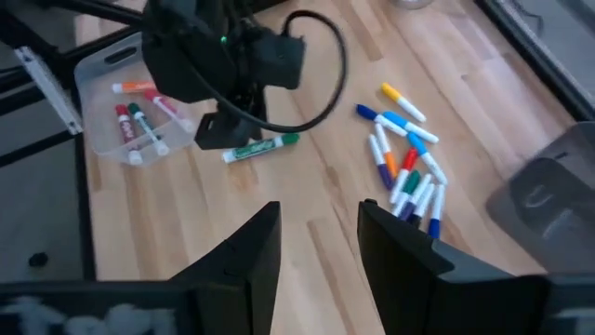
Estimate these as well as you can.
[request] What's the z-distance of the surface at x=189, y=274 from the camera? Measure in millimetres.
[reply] 60
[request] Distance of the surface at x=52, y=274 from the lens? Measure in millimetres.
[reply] 1353
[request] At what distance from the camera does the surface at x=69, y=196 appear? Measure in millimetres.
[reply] 1479
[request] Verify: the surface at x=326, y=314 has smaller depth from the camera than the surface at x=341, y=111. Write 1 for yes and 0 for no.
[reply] 1
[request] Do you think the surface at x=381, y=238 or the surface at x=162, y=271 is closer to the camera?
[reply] surface at x=381, y=238
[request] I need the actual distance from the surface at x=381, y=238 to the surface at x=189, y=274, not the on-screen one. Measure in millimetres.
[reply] 53
